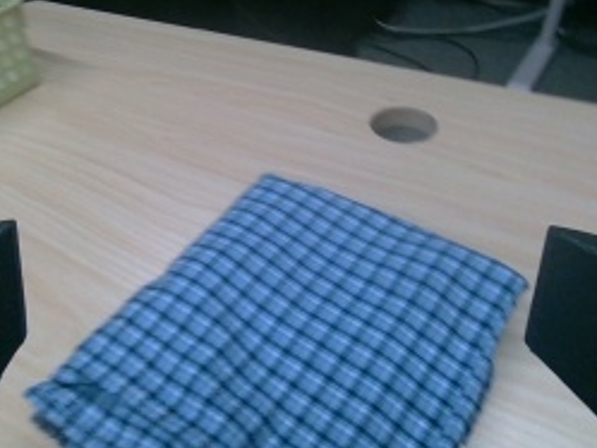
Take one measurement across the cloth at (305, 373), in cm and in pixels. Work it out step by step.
Physical size: about 15.6 cm
Endpoints: (128, 302), (466, 437)
Size in the image = sqrt((466 - 128)^2 + (437 - 302)^2) = 364 px
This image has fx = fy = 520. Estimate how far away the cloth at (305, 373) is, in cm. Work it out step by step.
Distance from the camera = focal length * physical size / size in the image = 520 * 15.6 / 364 = 22.3 cm
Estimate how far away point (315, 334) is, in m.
0.238
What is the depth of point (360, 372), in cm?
22.4
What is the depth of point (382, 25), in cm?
203.9
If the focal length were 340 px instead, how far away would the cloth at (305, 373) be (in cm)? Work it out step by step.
Distance from the camera = focal length * physical size / size in the image = 340 * 15.6 / 364 = 14.6 cm
